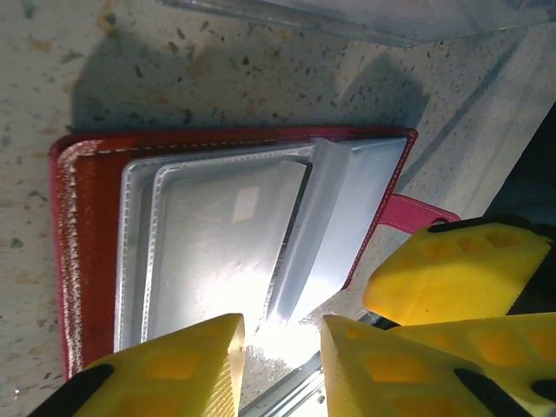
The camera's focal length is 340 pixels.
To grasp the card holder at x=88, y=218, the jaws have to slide left.
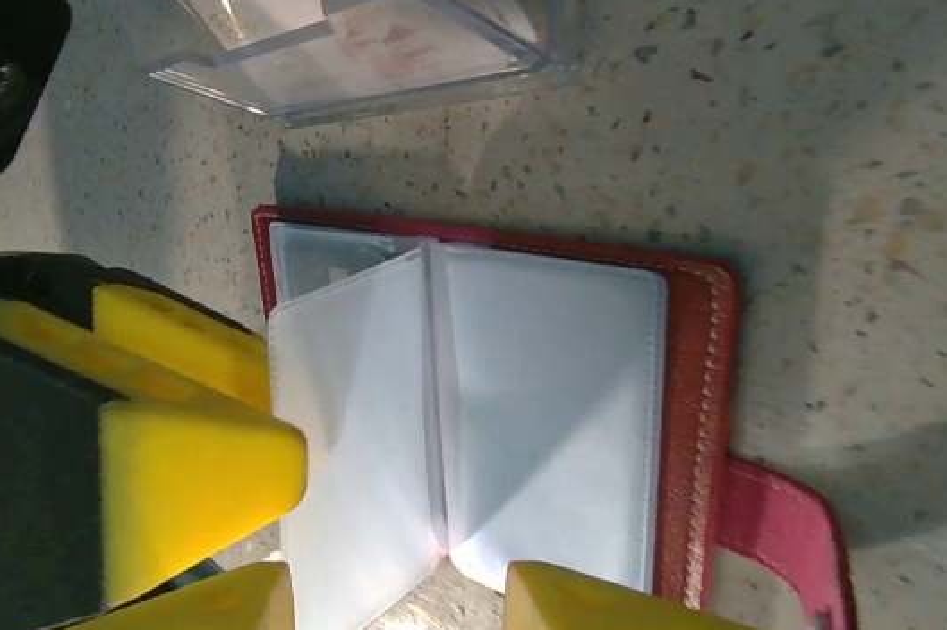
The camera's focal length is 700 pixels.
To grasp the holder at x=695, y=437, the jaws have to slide right.
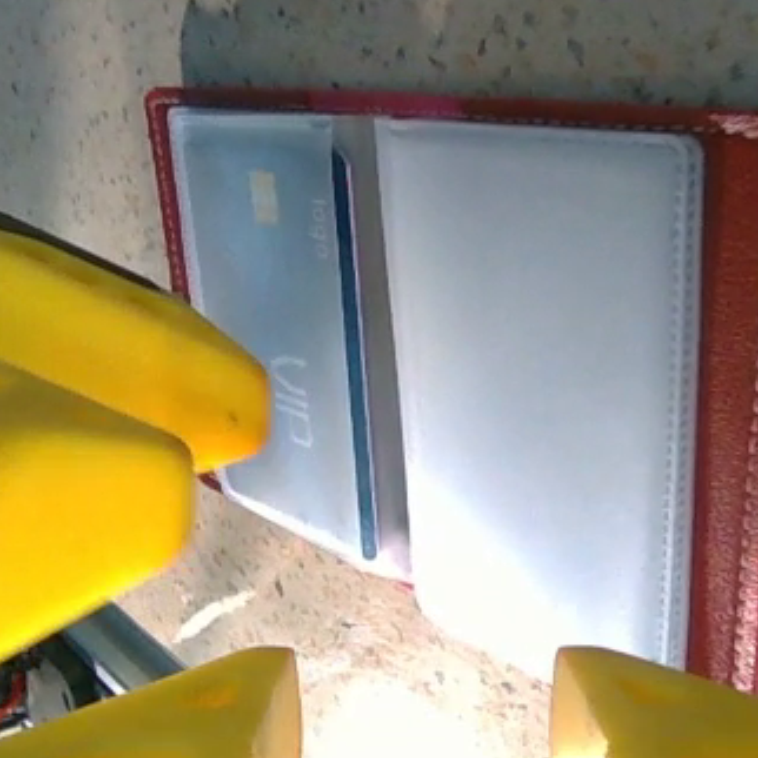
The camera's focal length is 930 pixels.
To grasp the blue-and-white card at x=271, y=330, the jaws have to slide left.
